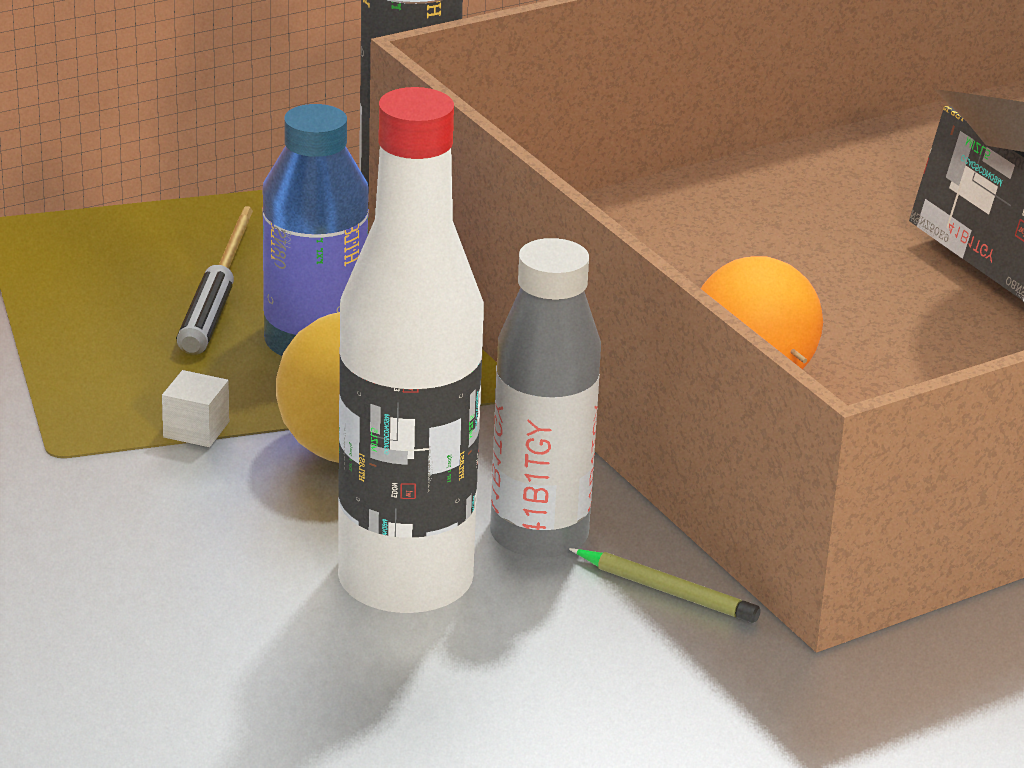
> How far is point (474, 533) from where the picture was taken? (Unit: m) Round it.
1.2m.
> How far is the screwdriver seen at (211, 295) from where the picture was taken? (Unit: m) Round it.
1.4m.
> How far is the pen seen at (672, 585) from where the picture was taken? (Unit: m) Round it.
1.2m.
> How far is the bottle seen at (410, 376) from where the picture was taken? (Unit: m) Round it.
1.2m.
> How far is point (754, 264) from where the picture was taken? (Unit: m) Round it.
1.4m.
